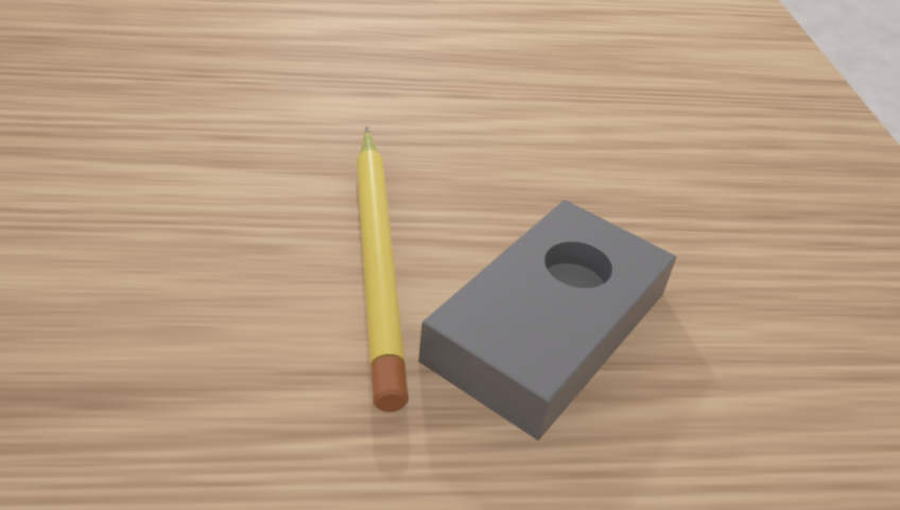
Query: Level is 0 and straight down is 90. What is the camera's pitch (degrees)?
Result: 42
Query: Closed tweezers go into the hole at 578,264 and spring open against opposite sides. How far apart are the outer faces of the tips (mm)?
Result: 22
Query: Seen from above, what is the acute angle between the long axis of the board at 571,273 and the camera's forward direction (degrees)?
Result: 33
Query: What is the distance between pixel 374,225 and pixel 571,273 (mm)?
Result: 68
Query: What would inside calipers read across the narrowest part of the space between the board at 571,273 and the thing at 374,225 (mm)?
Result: 5
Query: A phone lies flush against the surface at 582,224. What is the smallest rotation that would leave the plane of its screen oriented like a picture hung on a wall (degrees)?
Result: 90
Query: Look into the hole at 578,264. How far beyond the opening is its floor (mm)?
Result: 10
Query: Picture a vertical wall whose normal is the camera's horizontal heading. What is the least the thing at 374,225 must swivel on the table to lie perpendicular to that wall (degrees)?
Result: 11
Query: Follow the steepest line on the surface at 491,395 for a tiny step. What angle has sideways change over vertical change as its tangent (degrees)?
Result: 0
